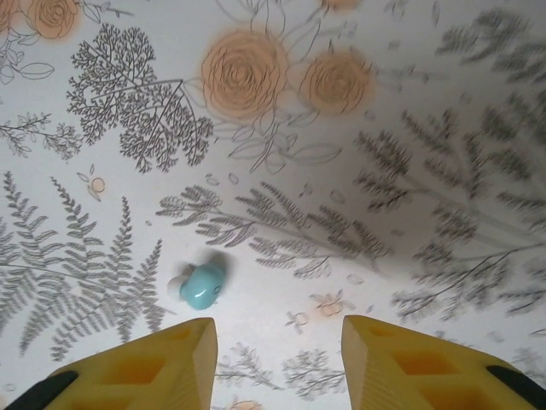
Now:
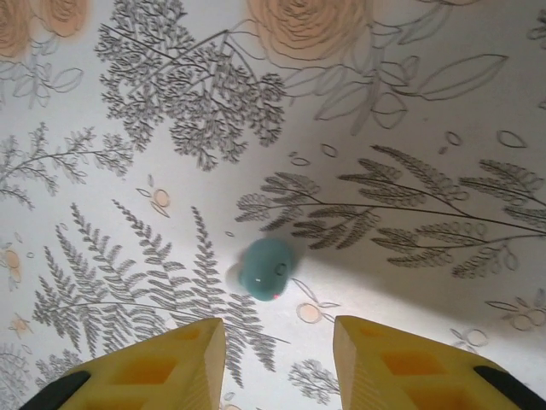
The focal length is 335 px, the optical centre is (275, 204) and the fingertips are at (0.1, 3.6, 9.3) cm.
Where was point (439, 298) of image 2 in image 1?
[283, 290]
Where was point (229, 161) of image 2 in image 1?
[161, 169]
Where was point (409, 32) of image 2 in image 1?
[294, 120]
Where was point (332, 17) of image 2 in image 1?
[252, 96]
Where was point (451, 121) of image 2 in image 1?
[308, 179]
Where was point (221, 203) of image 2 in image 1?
[147, 199]
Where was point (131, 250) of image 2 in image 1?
[56, 222]
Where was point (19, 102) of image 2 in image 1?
out of view
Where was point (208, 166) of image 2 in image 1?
[144, 170]
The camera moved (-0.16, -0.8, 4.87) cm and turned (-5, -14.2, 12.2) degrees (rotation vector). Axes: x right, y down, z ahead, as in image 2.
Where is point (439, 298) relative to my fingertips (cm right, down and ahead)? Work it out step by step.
Same point in image 1: (283, 290)
Lens distortion: small
Corrected for the turn = (283, 290) rotated by (5, 14.2, -12.2) degrees = (383, 250)
Disparity in x = 383 - 439 = -56 px
Pixels from centre = 383 - 275 = 108 px
Depth = (focal length * move right - pixels from centre * move ahead) / disparity = (335 * (-0.16) - 108 * 4.87) / (-56) = (-53.6 - 525.96) / (-56) = -579.56 / (-56) = 10.3 cm
Right of the camera = (x - centre x) * depth / focal length = (439 - 275) * 10.3 / 335 = 5.0 cm
Down from the camera = (y - centre y) * depth / focal length = (298 - 204) * 10.3 / 335 = 2.9 cm
From the fingertips = (right, down, depth) - fingertips = (5.0, 2.9, 10.3) - (0.1, 3.6, 9.3) = (4.9, -0.7, 1.0) cm
Between the fingers? no
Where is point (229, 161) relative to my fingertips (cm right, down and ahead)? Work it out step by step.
Same point in image 1: (161, 169)
Lens distortion: small
Corrected for the turn = (161, 169) rotated by (5, 14.2, -12.2) degrees = (239, 157)
Disparity in x = 239 - 229 = 10 px
Pixels from centre = 239 - 275 = -36 px
Depth = (focal length * move right - pixels from centre * move ahead) / disparity = (335 * (-0.16) - (-36) * 4.87) / 10 = (-53.6 - (-175.32)) / 10 = 121.72 / 10 = 12.2 cm
Right of the camera = (x - centre x) * depth / focal length = (229 - 275) * 12.2 / 335 = -1.7 cm
Down from the camera = (y - centre y) * depth / focal length = (161 - 204) * 12.2 / 335 = -1.6 cm
From the fingertips = (right, down, depth) - fingertips = (-1.7, -1.6, 12.2) - (0.1, 3.6, 9.3) = (-1.8, -5.2, 2.9) cm
Between the fingers? no
